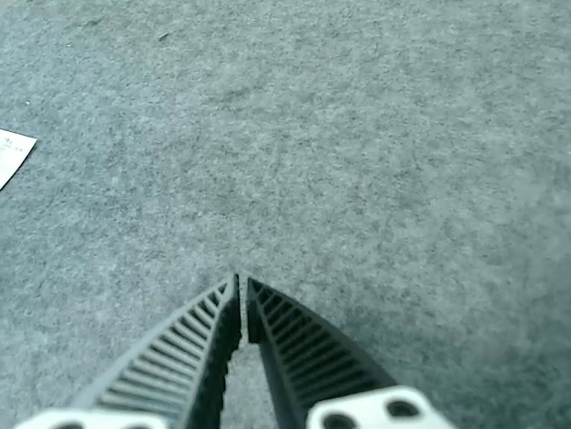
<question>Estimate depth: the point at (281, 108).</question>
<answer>It's roughly 25 centimetres from the lens.</answer>
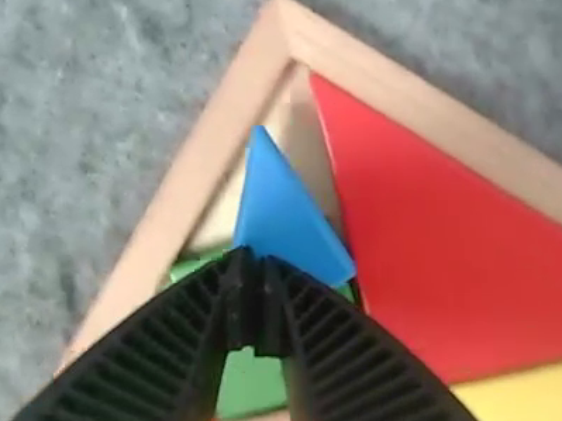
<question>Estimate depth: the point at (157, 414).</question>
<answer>It's roughly 9 centimetres from the lens.</answer>
